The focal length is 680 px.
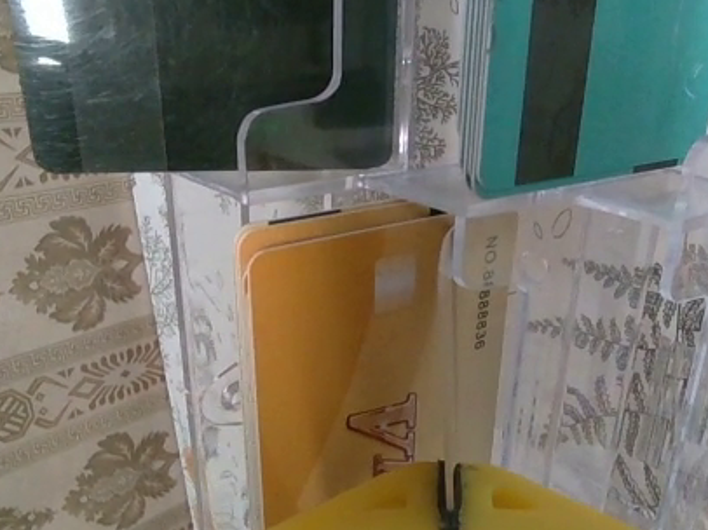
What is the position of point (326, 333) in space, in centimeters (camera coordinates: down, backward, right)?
(1.1, -11.3, -0.4)

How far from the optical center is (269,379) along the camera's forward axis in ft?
0.36

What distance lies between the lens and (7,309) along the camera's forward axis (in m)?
0.40

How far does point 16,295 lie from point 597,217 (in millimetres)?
340

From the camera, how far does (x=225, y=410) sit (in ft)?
1.20

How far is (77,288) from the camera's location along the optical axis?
41.9 cm

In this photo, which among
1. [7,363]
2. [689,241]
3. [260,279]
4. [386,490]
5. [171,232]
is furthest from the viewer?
[7,363]

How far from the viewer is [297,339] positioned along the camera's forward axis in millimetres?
111

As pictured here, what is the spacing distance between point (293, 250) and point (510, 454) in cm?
13.7

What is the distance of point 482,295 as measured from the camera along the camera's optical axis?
123mm

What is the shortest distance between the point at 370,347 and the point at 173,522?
428 millimetres

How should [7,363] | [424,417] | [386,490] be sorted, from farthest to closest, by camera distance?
[7,363], [424,417], [386,490]

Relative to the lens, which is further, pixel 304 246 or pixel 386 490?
pixel 304 246

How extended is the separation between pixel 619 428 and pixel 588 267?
45 mm

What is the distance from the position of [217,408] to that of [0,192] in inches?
6.40

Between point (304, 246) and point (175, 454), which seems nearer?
point (304, 246)

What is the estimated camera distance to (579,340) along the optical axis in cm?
18.0

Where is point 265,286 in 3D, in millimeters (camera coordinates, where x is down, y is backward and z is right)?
(3, -105, -13)

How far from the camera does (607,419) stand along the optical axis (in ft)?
0.59

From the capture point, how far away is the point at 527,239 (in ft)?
0.61

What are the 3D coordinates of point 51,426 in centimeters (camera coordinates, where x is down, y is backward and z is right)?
(9.5, -42.5, -17.7)

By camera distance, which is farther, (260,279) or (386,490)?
(260,279)
